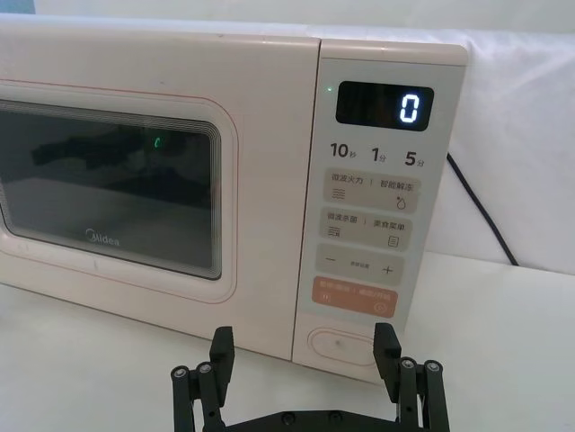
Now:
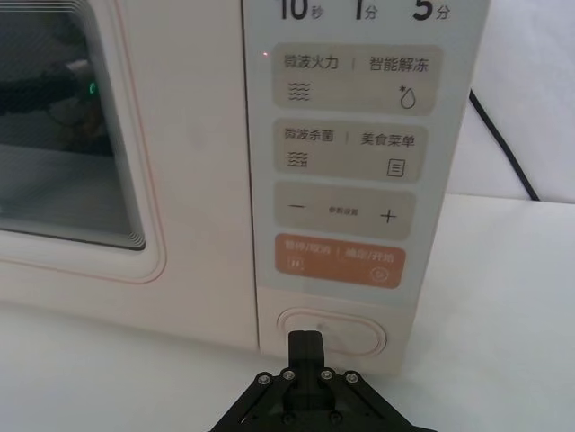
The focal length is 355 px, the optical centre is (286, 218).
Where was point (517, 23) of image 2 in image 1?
[495, 129]
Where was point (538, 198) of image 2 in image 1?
[517, 263]
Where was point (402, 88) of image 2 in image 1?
[398, 198]
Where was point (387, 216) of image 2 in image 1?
[387, 270]
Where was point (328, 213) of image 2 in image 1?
[350, 265]
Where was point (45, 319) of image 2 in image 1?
[127, 327]
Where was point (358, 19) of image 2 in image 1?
[375, 160]
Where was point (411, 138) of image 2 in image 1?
[403, 225]
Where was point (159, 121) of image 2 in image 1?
[249, 200]
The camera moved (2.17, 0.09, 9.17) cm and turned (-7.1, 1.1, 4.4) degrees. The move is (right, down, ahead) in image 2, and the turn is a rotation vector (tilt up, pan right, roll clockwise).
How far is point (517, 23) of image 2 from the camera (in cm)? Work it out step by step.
Match in image 1: (495, 129)
Lens distortion: small
Without the rotation = (495, 129) rotated by (7.1, -1.1, -4.4) degrees = (485, 65)
Disparity in y = 65 − 23 = 42 px
Pixels from centre = 65 − 218 = -153 px
Depth = (focal length × move down − pixels from centre × move ahead) / disparity = (355 × 0.09 − (-153) × 9.17) / 42 = (31.95 − (-1403.01)) / 42 = 1434.96 / 42 = 34.2 cm
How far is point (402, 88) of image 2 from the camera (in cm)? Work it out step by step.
Match in image 1: (398, 198)
Lens distortion: small
Without the rotation = (398, 198) rotated by (7.1, -1.1, -4.4) degrees = (389, 145)
Disparity in y = 145 − 88 = 57 px
Pixels from centre = 145 − 218 = -73 px
Depth = (focal length × move down − pixels from centre × move ahead) / disparity = (355 × 0.09 − (-73) × 9.17) / 57 = (31.95 − (-669.41)) / 57 = 701.36 / 57 = 12.3 cm
